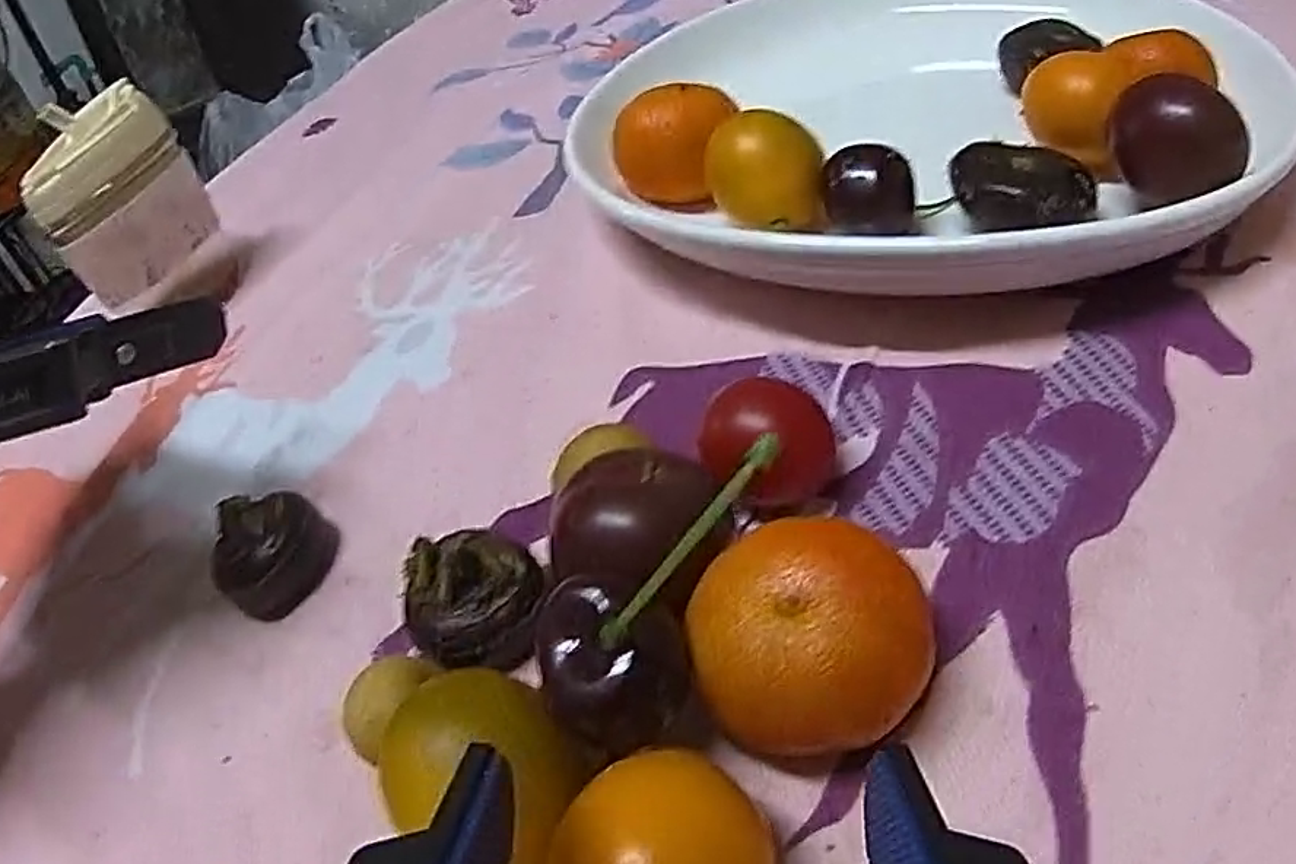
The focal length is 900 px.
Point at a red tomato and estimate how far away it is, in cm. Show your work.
Pixel: (746, 410)
Endpoints: (714, 398), (824, 485)
Span in pixels = √((824 - 714)² + (485 - 398)²) = 140 px
Actual span ≈ 3.0 cm
Distance from the camera = focal length × actual span / span in pixels = 900 × 3.0 / 140 = 19.3 cm
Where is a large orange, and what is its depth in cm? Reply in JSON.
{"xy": [666, 127], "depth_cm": 26.3}
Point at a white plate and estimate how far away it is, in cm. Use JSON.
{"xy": [885, 54], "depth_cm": 33.7}
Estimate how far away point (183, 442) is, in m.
0.308
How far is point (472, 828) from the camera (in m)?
0.100
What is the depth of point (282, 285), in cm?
36.5
